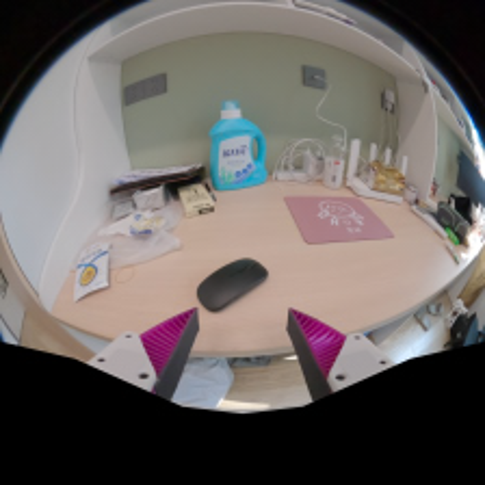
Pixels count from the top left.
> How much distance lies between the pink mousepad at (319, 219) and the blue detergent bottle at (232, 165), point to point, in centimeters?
28.6
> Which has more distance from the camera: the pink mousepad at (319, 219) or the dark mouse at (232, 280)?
pink mousepad
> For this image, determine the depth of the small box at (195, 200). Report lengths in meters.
0.455
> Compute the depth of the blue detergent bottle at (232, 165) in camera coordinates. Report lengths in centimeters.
51.8
